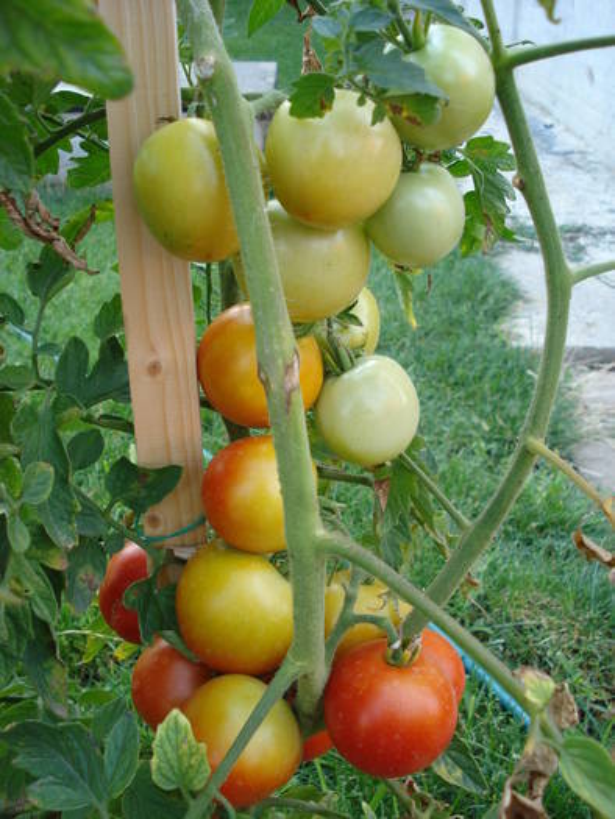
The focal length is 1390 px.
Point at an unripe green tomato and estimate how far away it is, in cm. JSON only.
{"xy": [186, 192], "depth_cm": 64.5}
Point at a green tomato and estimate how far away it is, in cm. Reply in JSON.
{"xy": [333, 163], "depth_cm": 63.1}
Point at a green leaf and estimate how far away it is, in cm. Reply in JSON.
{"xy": [60, 765], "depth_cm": 66.1}
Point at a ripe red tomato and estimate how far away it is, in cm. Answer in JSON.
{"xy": [389, 712], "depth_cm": 70.9}
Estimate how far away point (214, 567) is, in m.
0.73
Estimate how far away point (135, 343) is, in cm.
72.7
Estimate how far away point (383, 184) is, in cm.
64.6
